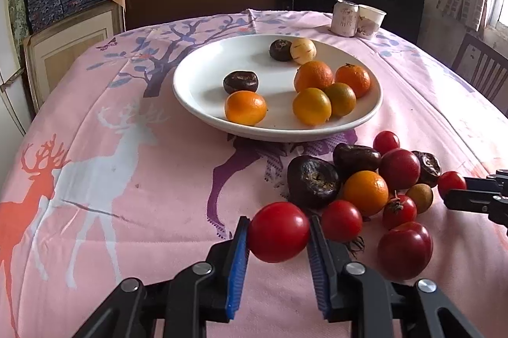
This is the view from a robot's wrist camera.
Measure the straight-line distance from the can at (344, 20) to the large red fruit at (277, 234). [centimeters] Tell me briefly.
It's about 56.7 cm.

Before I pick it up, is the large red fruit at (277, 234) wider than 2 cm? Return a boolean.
True

